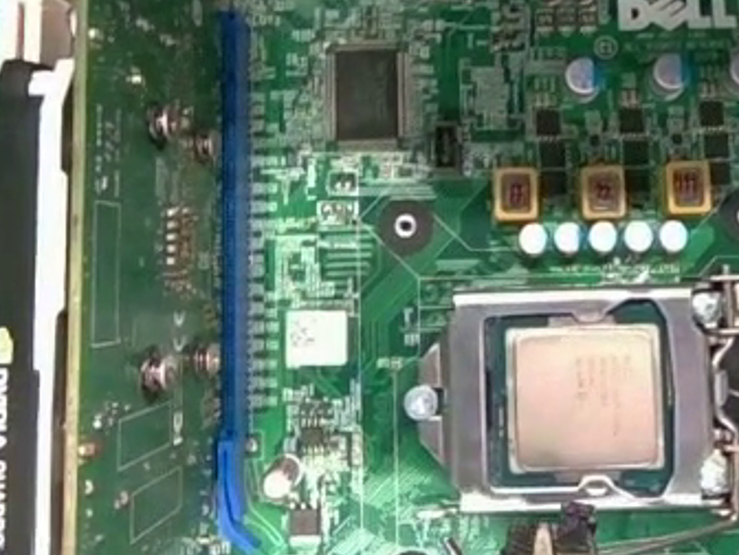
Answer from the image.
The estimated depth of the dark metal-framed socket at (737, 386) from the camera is 181 millimetres.
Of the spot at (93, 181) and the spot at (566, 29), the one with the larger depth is the spot at (566, 29).
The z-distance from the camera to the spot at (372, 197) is 193 millimetres.
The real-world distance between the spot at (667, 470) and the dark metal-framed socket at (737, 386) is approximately 24 millimetres.
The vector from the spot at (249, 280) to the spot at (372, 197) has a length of 32 millimetres.
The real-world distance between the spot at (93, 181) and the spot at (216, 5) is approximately 68 millimetres.
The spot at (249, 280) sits 194 millimetres from the camera.
